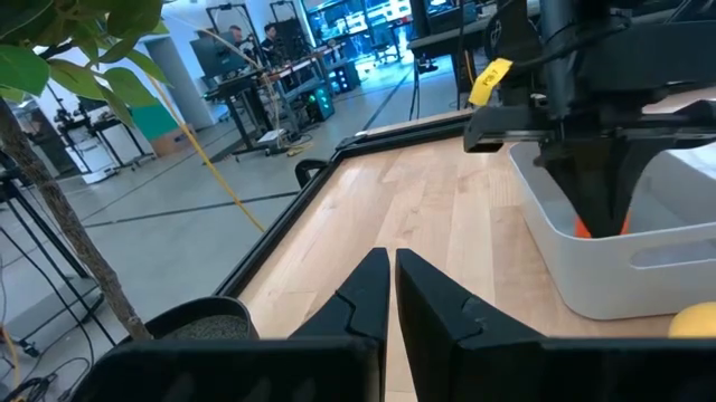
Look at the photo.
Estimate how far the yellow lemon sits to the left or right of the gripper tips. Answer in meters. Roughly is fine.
0.18 to the right
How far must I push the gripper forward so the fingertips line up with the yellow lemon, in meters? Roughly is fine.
0.07
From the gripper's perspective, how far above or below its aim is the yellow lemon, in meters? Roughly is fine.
0.08 down
